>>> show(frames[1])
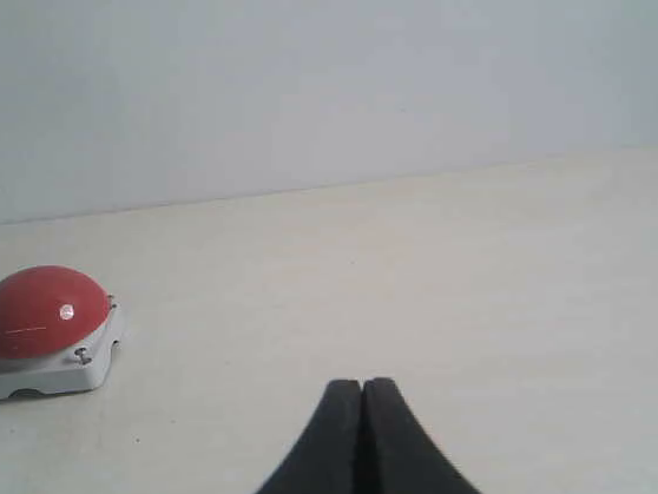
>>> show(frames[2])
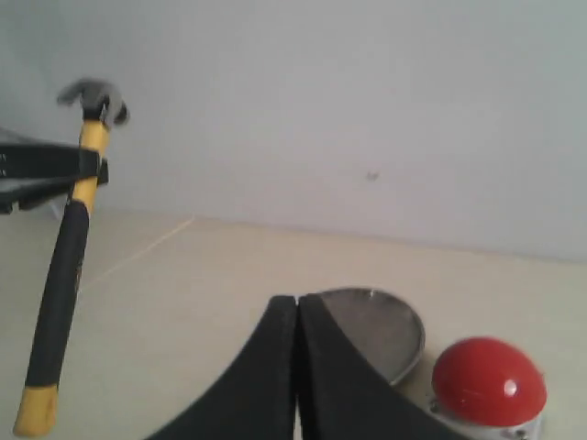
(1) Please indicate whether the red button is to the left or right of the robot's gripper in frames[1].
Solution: Left.
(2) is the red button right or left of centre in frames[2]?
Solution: Right.
